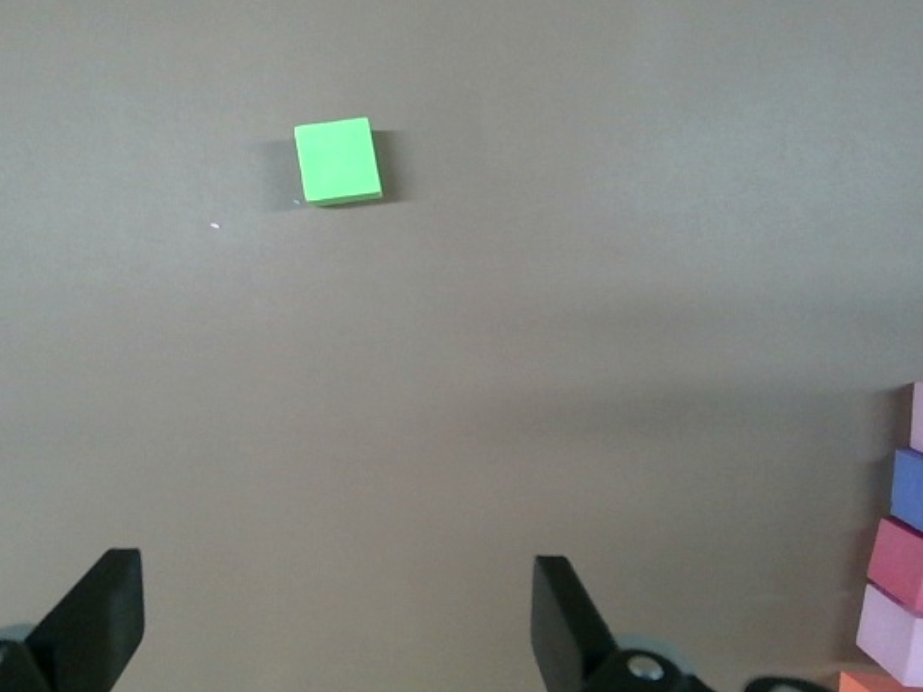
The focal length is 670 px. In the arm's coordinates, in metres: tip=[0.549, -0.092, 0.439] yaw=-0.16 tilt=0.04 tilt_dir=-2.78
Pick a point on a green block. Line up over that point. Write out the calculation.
Green block: pixel (338, 168)
Spot straight below the gripper: (386, 354)
Error right in the image ≈ -0.033 m
Error up in the image ≈ 0.157 m
Image right, in the arm's axes = (cos(yaw), sin(yaw)) = (cos(-0.16), sin(-0.16)) = (0.987, -0.159)
Image up, in the arm's axes = (-sin(yaw), cos(yaw)) = (0.159, 0.987)
Move = error right · image right + error up · image up = -0.033 · (0.987, -0.159) + 0.157 · (0.159, 0.987) = (-0.008, 0.160) m
Goal = tip + move = (0.549, -0.092) + (-0.008, 0.160) = (0.541, 0.068) m
Distance to move = √((-0.008)² + 0.160²) = 0.160 m
Already lined up (within 0.02 m)? 0.160 ≥ 0.02, so no
